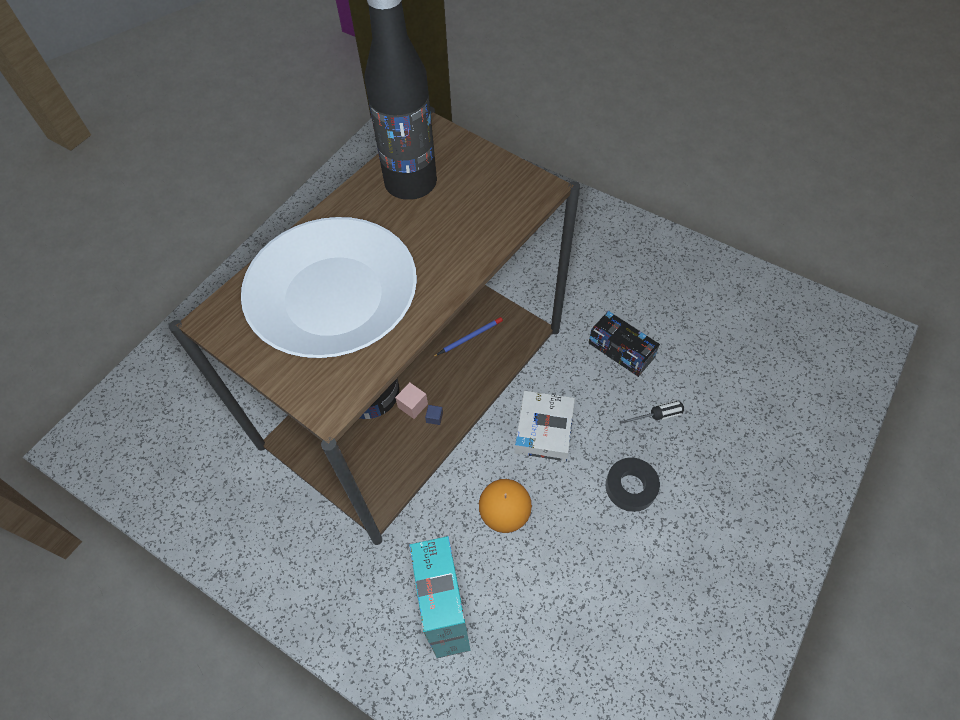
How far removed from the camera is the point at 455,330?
1023 millimetres

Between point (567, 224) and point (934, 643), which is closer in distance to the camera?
point (567, 224)

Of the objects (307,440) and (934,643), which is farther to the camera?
(934,643)

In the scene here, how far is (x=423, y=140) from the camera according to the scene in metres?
0.710

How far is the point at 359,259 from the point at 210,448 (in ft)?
1.306

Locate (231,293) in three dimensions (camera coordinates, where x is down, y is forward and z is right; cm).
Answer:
(-6.8, 70.8, -25.4)

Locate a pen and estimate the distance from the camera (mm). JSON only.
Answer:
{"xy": [470, 336], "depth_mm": 1009}

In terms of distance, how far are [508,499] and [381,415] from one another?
227 mm

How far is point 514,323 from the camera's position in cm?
102.7

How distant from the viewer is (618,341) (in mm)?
971

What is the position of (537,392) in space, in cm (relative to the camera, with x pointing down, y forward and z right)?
(4.4, 94.5, 7.9)

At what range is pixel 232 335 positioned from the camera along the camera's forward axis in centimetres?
68.1

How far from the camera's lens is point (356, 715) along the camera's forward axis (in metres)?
1.596

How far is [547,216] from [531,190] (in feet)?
0.126

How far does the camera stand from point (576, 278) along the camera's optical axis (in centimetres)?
107.9

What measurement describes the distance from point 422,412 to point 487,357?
12.6 centimetres

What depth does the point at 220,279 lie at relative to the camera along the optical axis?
3.583 ft

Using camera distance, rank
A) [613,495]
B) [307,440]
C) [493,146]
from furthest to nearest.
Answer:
[307,440] → [613,495] → [493,146]
